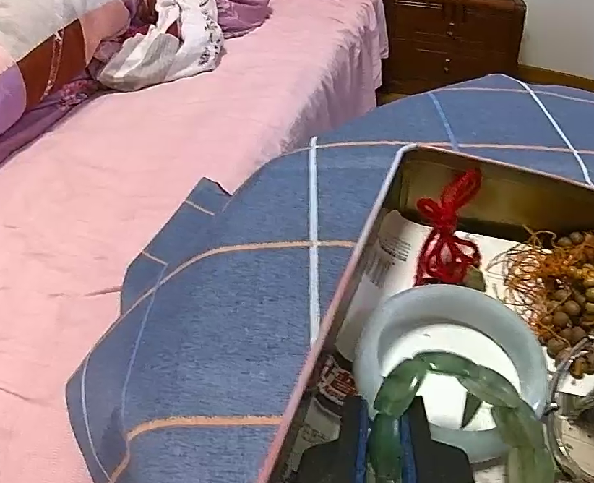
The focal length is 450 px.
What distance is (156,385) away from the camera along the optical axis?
167 mm

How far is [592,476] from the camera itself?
0.373ft

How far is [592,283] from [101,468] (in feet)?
0.919

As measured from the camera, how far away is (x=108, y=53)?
80.0 cm

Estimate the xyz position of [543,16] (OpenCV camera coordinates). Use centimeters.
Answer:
(104.3, -106.9, 161.2)

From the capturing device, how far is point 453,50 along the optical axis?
1.500 meters

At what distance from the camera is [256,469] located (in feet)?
0.433

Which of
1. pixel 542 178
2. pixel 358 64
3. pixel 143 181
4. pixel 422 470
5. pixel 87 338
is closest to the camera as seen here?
pixel 422 470

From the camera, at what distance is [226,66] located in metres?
0.852

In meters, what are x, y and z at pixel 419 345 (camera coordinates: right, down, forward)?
(0.047, 0.040, 0.164)

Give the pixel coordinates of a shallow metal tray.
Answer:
(373, 245)

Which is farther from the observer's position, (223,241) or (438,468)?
(223,241)

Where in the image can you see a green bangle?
(449, 366)

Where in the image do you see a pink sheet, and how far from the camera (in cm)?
(142, 158), 59.6 cm

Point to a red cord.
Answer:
[446, 231]

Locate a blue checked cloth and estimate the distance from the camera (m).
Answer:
[554, 122], 0.293 m

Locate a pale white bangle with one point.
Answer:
(446,317)

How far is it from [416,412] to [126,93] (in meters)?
0.861

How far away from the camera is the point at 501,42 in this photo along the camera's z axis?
1.416 m

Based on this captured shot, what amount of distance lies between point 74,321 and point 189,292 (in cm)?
25.3

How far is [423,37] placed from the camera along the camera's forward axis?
150.1 cm

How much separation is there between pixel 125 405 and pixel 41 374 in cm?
23.8

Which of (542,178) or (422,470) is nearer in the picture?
(422,470)
